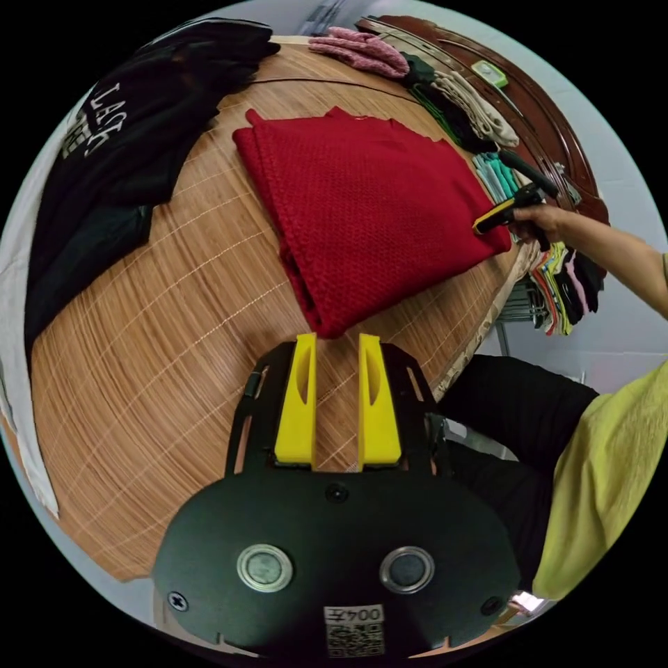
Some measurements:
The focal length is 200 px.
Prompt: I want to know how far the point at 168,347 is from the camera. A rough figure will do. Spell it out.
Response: Six inches

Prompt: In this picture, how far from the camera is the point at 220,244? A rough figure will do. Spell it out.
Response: Seven inches

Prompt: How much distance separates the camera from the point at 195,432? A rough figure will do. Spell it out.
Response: Six inches

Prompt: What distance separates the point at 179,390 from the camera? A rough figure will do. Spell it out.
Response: Six inches

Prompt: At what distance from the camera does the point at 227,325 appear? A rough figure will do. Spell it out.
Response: Seven inches

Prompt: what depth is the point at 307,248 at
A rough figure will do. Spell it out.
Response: Six inches

